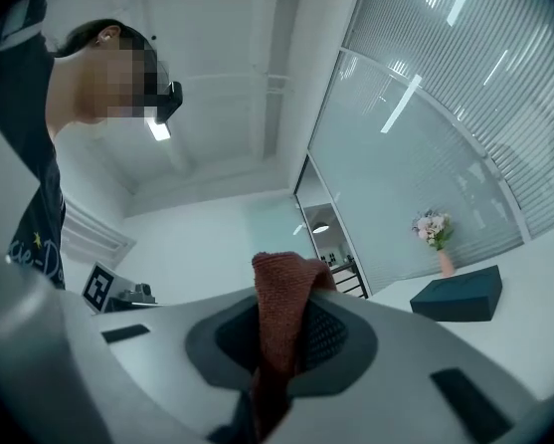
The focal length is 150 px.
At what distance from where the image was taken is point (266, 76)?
1.521 meters

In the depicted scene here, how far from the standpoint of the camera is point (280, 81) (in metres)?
1.670

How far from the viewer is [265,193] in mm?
2622

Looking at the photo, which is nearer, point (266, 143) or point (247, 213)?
point (247, 213)

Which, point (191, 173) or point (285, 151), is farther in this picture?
point (191, 173)

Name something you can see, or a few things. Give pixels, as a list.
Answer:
- reddish-brown cloth (280, 306)

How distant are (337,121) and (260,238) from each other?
5.921 ft

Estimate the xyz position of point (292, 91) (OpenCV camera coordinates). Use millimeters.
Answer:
(200, -1783, 1617)

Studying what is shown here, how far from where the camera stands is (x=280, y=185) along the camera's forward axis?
272.8cm

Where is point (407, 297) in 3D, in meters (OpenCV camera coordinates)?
(0.568, 0.346, 0.499)

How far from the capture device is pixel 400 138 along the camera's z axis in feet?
1.990

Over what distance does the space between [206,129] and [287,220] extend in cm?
210.5

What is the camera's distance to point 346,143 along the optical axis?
1051 millimetres

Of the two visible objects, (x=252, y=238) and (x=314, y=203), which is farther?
(x=314, y=203)

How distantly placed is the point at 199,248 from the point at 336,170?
2129 mm

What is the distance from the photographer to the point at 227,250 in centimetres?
217.2

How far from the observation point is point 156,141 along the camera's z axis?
1957 mm

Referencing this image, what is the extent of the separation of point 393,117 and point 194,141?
291.0cm
